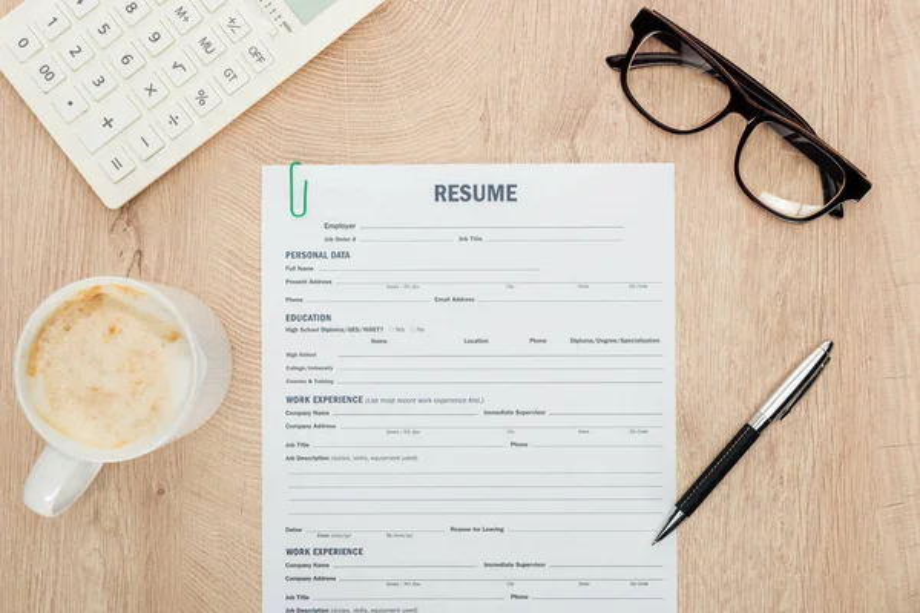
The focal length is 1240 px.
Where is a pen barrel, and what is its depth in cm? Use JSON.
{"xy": [718, 469], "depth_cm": 62.4}
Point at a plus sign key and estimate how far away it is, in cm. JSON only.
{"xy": [106, 121], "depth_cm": 62.1}
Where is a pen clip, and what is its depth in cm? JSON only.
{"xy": [804, 388], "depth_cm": 62.8}
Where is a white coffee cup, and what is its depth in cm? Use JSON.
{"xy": [88, 462], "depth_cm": 58.6}
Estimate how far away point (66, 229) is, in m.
0.635
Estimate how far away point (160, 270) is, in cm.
63.5
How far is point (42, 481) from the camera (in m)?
0.578
